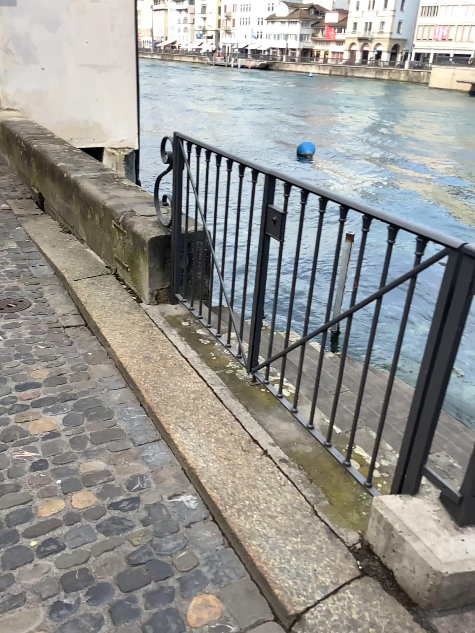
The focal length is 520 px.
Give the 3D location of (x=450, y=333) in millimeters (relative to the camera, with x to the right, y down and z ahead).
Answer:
(575, 65, 1410)

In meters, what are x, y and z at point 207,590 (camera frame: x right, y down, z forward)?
(-0.09, 0.87, 1.62)

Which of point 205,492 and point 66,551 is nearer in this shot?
point 66,551

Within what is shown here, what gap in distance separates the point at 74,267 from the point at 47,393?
1636mm

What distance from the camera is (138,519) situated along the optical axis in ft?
6.09

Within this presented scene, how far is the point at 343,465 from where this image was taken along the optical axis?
6.88ft

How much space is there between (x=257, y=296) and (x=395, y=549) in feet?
3.78

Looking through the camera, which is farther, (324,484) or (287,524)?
(324,484)

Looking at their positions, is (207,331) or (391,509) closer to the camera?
(391,509)

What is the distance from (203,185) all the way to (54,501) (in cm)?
168

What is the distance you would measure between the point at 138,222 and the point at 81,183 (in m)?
1.20

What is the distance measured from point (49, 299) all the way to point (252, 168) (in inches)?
77.7

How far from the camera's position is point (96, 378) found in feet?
8.88

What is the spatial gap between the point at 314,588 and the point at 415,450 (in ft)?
1.70

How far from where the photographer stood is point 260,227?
222cm

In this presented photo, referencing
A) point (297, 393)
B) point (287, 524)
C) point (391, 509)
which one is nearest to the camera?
point (391, 509)

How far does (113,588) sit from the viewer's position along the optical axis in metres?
1.60

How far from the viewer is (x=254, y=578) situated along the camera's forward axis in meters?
1.66

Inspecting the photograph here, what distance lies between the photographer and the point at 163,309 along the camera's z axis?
3.24m

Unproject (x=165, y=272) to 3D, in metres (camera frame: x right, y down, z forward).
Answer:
(-0.43, -0.23, 3.18)

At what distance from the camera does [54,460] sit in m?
2.10

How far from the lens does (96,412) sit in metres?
2.42

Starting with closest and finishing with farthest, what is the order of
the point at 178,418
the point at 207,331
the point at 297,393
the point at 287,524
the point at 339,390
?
the point at 287,524 → the point at 178,418 → the point at 297,393 → the point at 339,390 → the point at 207,331
